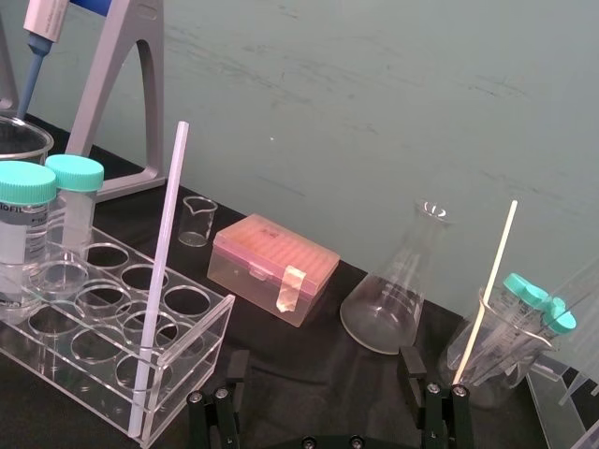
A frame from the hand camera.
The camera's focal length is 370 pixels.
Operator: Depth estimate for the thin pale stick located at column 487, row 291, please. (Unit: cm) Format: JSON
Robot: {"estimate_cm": 35.7}
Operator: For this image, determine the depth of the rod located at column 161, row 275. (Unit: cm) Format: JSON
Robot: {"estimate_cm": 22.2}
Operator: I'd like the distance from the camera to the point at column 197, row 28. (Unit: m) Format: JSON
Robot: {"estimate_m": 0.751}
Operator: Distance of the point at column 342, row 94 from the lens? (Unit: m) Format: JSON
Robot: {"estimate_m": 0.695}
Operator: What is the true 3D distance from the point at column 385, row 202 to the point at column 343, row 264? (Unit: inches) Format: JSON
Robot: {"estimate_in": 10.4}
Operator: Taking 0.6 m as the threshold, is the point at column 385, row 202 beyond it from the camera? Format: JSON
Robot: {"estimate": true}
